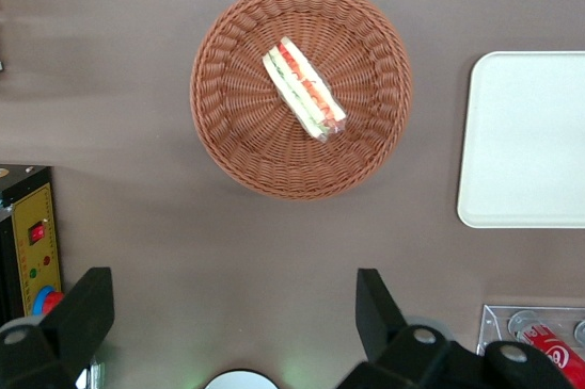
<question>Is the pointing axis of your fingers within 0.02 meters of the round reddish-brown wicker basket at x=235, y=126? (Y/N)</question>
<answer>N</answer>
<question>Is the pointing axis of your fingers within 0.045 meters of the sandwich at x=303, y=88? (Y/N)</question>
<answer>N</answer>
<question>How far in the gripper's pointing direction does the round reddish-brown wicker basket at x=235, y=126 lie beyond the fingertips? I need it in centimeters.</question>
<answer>44.3</answer>
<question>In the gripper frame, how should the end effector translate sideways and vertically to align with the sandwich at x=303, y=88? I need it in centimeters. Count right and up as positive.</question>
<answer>(5.7, 5.9)</answer>
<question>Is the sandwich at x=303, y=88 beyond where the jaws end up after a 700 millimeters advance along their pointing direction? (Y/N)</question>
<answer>N</answer>
